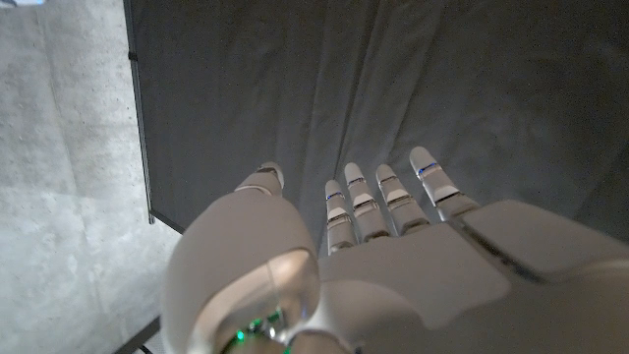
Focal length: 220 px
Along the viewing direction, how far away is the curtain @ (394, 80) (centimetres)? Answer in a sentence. The estimated depth of the curtain @ (394, 80) from the camera is 40.7 centimetres.
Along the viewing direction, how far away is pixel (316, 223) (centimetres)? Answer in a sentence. The estimated depth of pixel (316, 223) from the camera is 55.5 centimetres.
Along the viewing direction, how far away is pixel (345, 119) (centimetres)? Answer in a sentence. The estimated depth of pixel (345, 119) from the camera is 46.2 centimetres.
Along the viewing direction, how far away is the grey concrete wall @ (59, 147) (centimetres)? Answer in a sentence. The estimated depth of the grey concrete wall @ (59, 147) from the camera is 73.8 centimetres.
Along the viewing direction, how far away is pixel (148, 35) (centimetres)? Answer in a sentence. The estimated depth of pixel (148, 35) from the camera is 67.7 centimetres.
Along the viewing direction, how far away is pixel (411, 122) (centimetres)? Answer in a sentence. The estimated depth of pixel (411, 122) from the camera is 41.3 centimetres.
